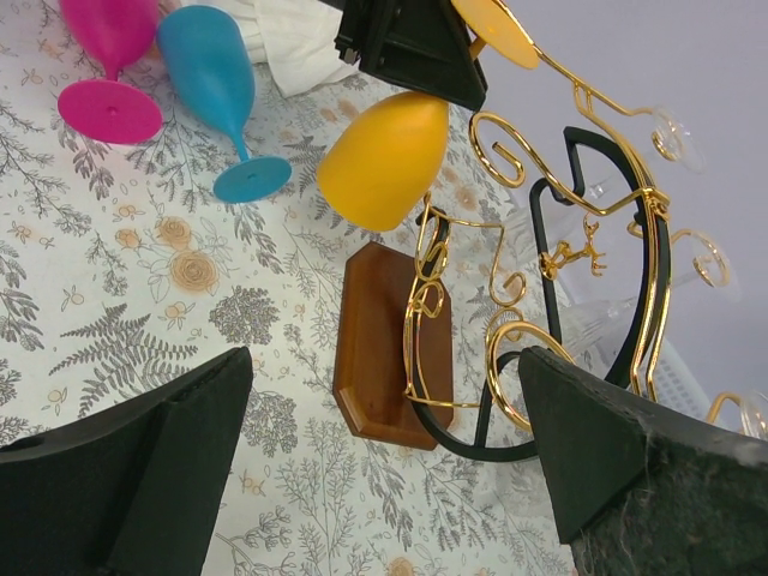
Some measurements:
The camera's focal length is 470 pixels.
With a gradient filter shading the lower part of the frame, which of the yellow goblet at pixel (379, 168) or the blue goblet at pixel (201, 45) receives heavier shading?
The yellow goblet
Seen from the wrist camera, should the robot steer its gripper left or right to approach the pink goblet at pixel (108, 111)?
Left
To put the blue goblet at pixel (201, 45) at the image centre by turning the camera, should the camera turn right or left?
Left
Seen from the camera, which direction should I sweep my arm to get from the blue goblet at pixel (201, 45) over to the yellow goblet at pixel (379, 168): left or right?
Right
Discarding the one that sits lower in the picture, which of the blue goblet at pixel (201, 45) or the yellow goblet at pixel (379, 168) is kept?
The blue goblet
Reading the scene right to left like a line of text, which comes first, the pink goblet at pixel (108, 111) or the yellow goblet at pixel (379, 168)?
The yellow goblet
